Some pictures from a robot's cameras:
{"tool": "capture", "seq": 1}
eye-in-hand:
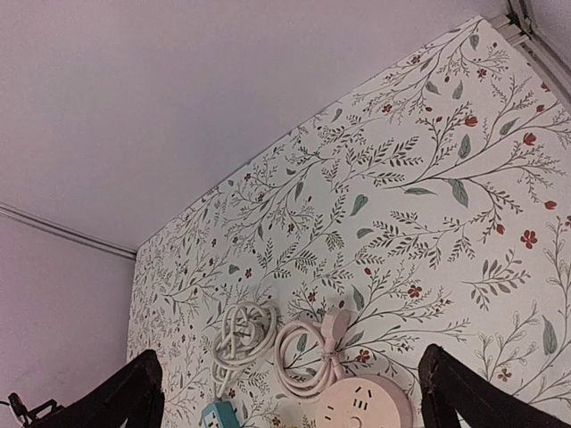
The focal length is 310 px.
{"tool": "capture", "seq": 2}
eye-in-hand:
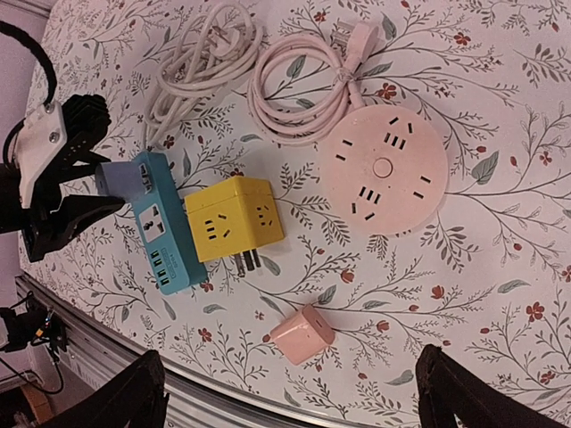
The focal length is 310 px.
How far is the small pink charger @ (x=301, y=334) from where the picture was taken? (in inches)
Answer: Close to 9.8 in.
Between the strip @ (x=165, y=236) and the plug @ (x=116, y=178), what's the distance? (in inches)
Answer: About 3.1 in.
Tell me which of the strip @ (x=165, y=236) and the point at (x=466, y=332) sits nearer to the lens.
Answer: It looks like the point at (x=466, y=332) is nearer.
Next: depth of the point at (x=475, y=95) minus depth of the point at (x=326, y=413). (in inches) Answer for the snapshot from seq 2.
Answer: That's about -2.3 in.
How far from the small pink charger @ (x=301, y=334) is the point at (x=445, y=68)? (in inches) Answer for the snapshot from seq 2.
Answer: That's roughly 10.4 in.
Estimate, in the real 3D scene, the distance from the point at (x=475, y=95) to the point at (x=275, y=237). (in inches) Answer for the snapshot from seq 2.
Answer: Just about 8.4 in.
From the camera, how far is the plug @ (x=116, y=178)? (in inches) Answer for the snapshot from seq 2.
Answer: 10.4 in or so.
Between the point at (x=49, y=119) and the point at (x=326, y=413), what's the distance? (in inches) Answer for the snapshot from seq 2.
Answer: Estimated: 14.1 in.
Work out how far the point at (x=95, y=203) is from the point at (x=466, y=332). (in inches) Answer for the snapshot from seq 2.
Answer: Approximately 13.4 in.
